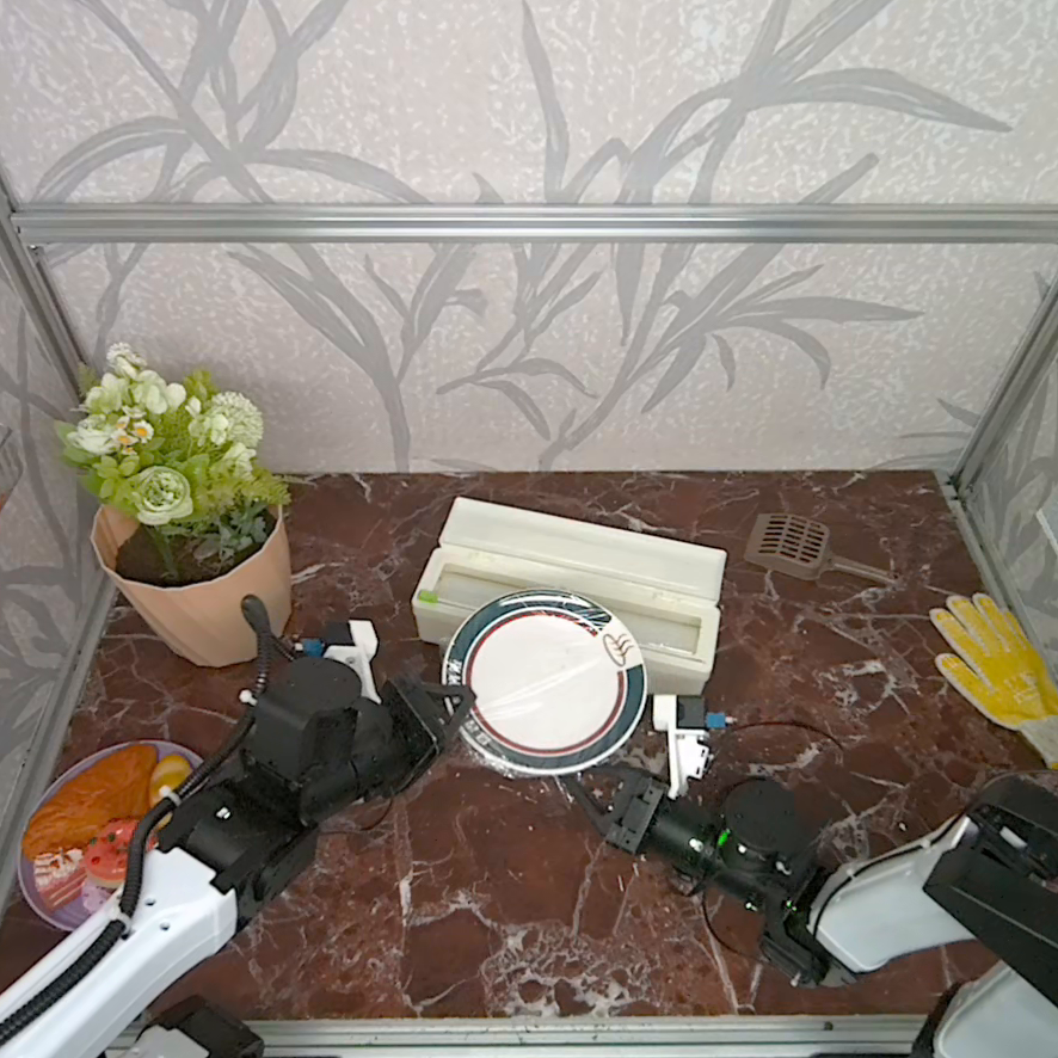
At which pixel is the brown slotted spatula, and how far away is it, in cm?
(793, 543), 112.7 cm
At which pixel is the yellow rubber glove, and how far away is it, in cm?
(990, 680), 101.6 cm
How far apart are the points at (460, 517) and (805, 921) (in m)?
0.601
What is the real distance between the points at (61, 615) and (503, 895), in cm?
66.0
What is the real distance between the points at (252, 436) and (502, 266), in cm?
35.7
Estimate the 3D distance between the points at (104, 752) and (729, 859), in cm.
65.7
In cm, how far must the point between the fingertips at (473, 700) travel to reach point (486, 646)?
5.6
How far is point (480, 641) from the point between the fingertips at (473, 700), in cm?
5.9
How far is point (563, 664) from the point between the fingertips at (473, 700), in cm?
8.8
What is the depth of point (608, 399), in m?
1.182
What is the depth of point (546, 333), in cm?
110.2
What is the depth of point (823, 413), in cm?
120.4
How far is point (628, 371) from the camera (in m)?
1.152
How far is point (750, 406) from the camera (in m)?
1.193
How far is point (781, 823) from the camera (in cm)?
66.4
